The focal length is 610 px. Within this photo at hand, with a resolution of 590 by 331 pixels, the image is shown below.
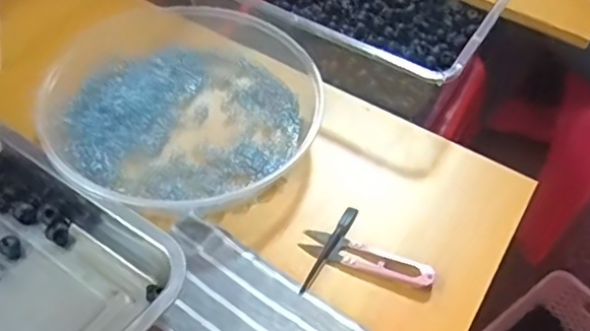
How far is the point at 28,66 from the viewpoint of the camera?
56.6 cm

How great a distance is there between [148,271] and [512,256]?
0.914 metres

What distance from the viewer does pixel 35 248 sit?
1.495 ft

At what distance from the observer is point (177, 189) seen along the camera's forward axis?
488 millimetres

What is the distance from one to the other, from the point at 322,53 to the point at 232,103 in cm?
13.2

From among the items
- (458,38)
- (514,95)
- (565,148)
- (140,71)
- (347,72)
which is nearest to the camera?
(140,71)

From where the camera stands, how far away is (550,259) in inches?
48.02

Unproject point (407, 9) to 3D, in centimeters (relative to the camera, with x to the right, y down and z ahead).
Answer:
(12.9, -17.9, 69.6)

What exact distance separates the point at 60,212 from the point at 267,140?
0.566ft

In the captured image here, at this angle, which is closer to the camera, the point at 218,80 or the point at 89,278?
the point at 89,278

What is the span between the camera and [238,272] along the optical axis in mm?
449

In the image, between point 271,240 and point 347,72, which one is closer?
point 271,240

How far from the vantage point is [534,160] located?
120.2cm

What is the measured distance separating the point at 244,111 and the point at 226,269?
0.525 feet

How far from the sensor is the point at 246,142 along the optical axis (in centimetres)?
52.0

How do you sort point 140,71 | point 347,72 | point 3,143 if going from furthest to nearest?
point 347,72, point 140,71, point 3,143

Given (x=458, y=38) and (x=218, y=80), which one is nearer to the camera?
(x=218, y=80)

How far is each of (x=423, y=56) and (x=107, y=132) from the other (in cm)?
34.7

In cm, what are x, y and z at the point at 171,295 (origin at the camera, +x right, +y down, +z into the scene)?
(-7.9, 8.4, 39.1)

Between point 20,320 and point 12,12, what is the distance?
1.061 ft

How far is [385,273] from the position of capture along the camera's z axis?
446 millimetres

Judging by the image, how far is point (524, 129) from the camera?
122.6 centimetres

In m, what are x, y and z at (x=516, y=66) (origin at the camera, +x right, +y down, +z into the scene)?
(0.412, -0.184, 1.118)
